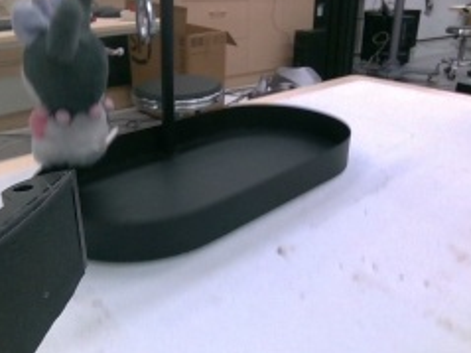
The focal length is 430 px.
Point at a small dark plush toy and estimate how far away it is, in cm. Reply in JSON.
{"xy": [66, 56], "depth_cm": 26.9}
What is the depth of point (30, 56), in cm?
27.6
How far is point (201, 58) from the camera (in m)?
2.302
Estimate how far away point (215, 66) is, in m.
2.390
